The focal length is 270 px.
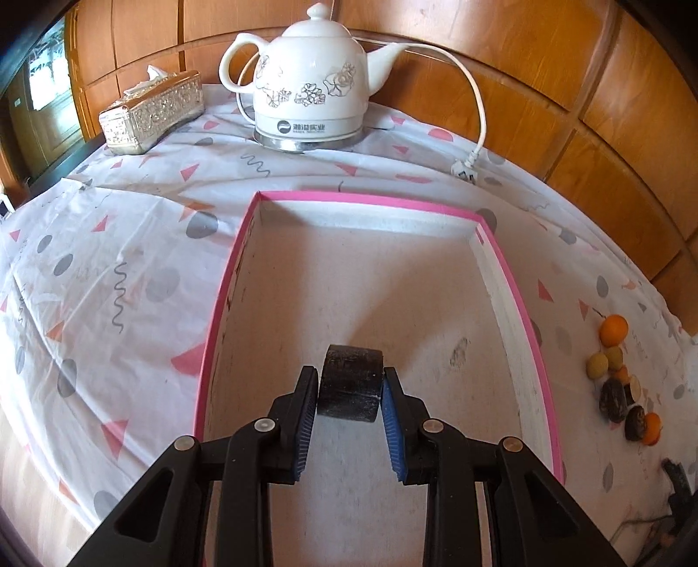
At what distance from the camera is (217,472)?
0.197 ft

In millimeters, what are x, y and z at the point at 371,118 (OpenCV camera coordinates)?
(35, -270, 324)

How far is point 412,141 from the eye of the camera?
326mm

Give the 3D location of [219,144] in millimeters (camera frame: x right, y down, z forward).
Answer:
(-163, -205, 272)

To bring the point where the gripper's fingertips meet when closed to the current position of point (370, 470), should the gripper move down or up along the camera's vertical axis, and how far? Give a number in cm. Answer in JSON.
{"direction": "down", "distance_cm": 4.9}

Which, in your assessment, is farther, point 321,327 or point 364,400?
point 321,327

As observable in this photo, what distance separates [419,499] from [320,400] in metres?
0.078

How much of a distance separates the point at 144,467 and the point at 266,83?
1.157 ft

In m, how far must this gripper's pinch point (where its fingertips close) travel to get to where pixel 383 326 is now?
0.044

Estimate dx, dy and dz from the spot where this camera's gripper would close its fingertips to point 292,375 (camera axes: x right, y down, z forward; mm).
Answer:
(-29, 3, 8)

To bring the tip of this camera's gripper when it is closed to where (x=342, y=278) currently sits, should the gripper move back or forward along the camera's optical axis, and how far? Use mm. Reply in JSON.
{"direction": "forward", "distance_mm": 46}

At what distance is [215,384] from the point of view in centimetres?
11.4

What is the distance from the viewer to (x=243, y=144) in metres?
0.271

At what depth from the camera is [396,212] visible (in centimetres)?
19.6

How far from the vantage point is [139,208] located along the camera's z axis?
0.637ft

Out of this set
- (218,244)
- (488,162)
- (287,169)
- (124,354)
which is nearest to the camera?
(124,354)

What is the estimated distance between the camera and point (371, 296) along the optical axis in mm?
172

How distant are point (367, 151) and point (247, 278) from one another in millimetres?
227

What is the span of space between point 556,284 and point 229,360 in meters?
0.305

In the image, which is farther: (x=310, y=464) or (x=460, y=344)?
(x=460, y=344)

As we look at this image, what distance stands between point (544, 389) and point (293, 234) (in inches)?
7.87

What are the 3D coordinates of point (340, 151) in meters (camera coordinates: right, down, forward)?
(-0.006, -0.163, 0.256)

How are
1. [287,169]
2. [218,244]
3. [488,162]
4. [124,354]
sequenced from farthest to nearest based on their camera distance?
[488,162] > [287,169] > [218,244] > [124,354]

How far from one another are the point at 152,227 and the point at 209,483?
21.8cm

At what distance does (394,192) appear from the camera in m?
0.214

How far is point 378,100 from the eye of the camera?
1.069ft

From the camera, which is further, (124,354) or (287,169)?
(287,169)
